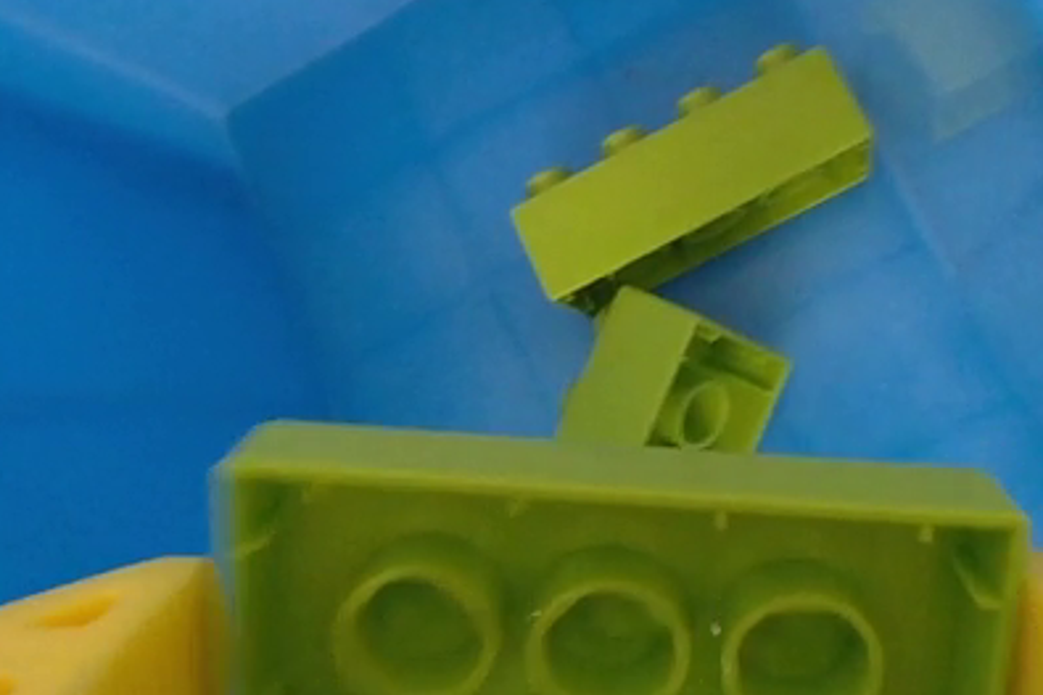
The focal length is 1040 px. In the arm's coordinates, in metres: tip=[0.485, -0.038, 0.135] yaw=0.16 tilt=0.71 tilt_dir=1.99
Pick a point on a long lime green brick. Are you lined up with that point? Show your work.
Long lime green brick: at (621, 638)
Going straight down, the gripper lands at: (598, 609)
Gap right in the picture: about 0.004 m
Gap up in the picture: about -0.002 m
Picture right, in the arm's axes = (cos(yaw), sin(yaw)) = (cos(0.16), sin(0.16)) = (0.987, 0.159)
Picture up, in the arm's axes = (-sin(yaw), cos(yaw)) = (-0.159, 0.987)
Move = gap right * picture right + gap up * picture up = 0.004 * (0.987, 0.159) + (-0.002) * (-0.159, 0.987) = (0.004, -0.001) m
New position = tip + move = (0.485, -0.038) + (0.004, -0.001) = (0.489, -0.039) m
Length of the move = sqrt(0.004^2 + (-0.001)^2) = 0.004 m
Lined up (within 0.02 m)? 0.004 < 0.02, so yes
